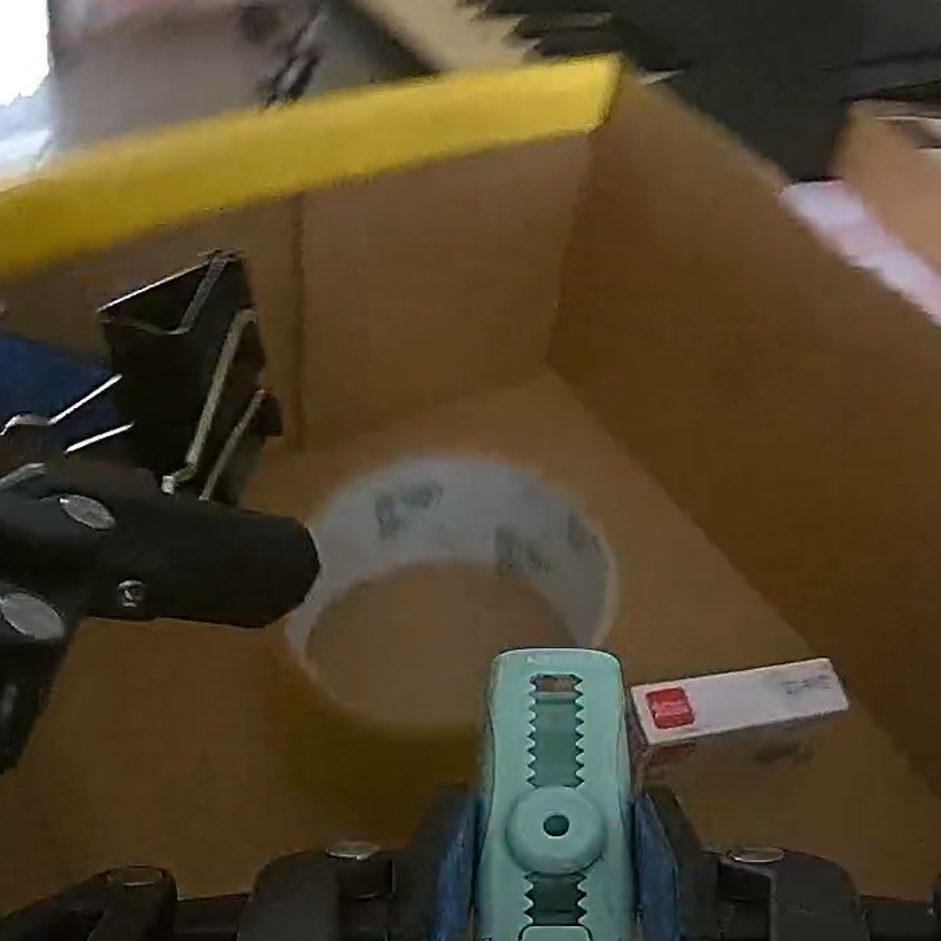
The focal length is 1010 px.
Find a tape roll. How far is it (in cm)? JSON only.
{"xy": [453, 560], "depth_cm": 27.5}
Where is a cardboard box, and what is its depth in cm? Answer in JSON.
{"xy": [542, 270], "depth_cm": 29.7}
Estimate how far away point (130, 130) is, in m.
1.78
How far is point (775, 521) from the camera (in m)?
0.27
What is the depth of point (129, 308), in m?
0.15
